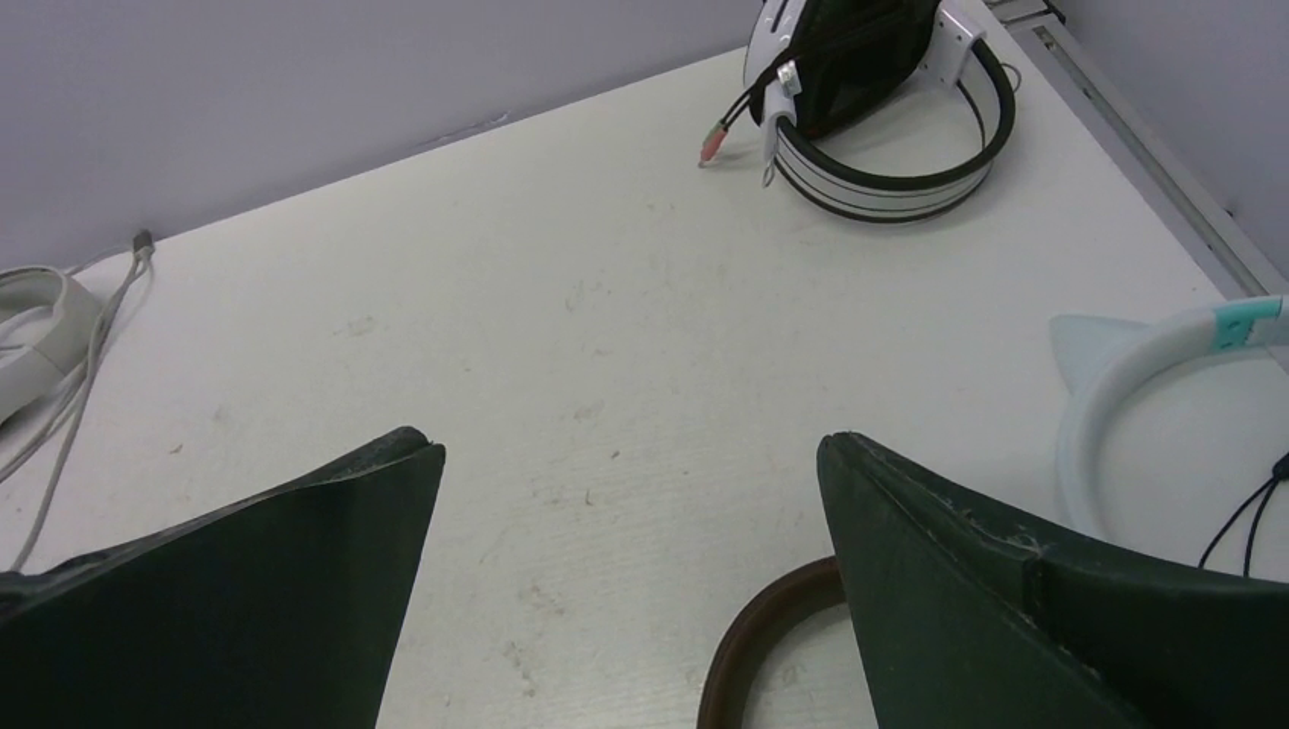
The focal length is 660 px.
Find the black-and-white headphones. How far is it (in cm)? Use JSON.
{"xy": [835, 49], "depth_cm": 39.6}
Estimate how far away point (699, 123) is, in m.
0.511
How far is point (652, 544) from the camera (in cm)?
32.7
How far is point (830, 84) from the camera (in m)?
0.419
